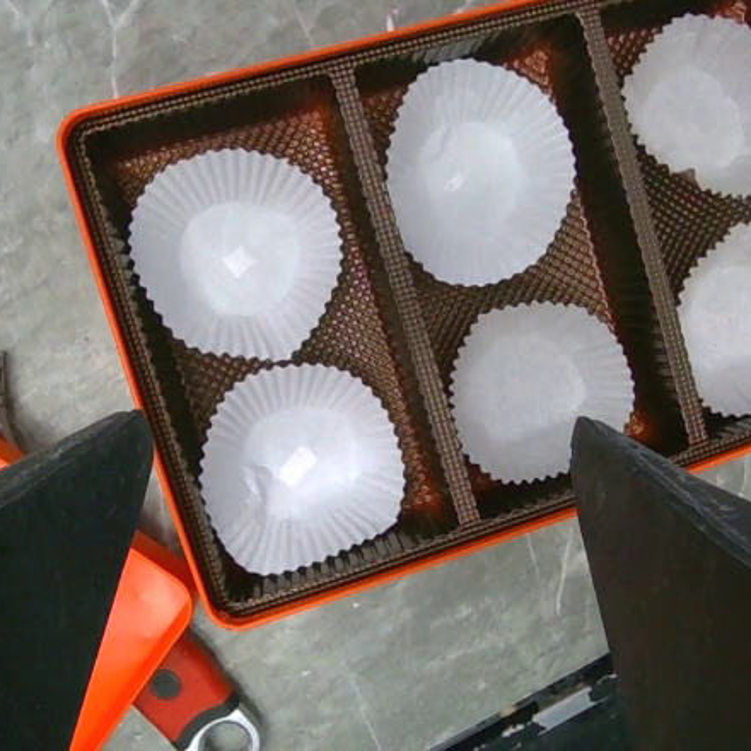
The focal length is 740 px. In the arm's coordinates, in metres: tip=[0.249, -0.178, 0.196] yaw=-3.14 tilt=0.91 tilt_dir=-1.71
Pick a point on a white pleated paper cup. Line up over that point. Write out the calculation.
White pleated paper cup: at (482, 161)
Where the gripper would land: (305, 391)
Error right in the image ≈ 0.077 m
Error up in the image ≈ 0.104 m
Image right, in the arm's axes = (cos(yaw), sin(yaw)) = (cos(-3.14), sin(-3.14)) = (-1.000, -0.002)
Image up, in the arm's axes = (-sin(yaw), cos(yaw)) = (0.002, -1.000)
Move = error right × image right + error up × image up = 0.077 × (-1.000, -0.002) + 0.104 × (0.002, -1.000) = (-0.077, -0.104) m
Target = tip + move = (0.249, -0.178) + (-0.077, -0.104) = (0.172, -0.282) m
Distance to move = √((-0.077)² + (-0.104)²) = 0.129 m
Lined up before the move (within 0.02 m)? 0.129 ≥ 0.02, so no
